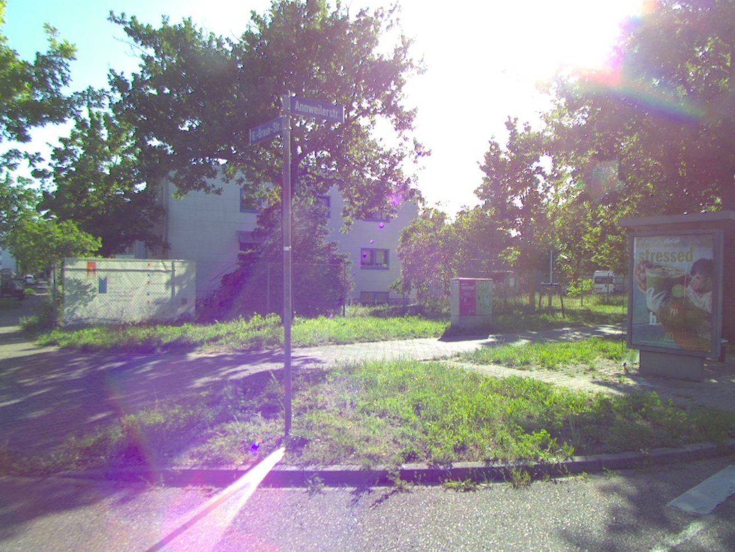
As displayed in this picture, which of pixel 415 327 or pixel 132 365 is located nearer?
pixel 132 365

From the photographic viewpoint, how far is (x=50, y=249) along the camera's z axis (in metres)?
13.4

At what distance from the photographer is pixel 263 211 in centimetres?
2028

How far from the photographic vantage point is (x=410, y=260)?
88.0 feet

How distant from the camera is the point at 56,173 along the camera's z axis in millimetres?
26714

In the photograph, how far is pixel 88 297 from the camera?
1367 centimetres

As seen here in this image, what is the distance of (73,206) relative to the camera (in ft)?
89.9

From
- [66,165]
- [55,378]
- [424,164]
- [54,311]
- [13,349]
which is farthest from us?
[66,165]

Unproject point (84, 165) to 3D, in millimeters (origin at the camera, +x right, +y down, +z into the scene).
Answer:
(-12822, -4810, 24946)

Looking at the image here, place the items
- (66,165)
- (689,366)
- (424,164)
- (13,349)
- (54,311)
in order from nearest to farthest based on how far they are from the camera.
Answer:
(689,366) → (13,349) → (54,311) → (424,164) → (66,165)

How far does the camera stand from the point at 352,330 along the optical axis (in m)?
12.6

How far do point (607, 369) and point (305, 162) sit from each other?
9.80 meters

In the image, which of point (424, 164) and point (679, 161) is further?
point (424, 164)

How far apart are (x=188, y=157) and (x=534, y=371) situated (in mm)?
9655

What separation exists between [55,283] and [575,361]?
458 inches

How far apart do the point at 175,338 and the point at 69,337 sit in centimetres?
203

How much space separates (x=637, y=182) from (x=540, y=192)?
12.2 metres

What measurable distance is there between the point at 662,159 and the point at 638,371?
254 inches

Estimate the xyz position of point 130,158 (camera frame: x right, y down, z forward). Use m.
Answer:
(-5.52, -2.63, 12.87)

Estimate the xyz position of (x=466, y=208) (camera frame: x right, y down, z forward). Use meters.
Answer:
(4.36, -2.88, 25.20)

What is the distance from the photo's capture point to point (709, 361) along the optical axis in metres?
10.6

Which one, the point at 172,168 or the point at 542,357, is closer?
the point at 542,357

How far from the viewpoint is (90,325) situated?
507 inches
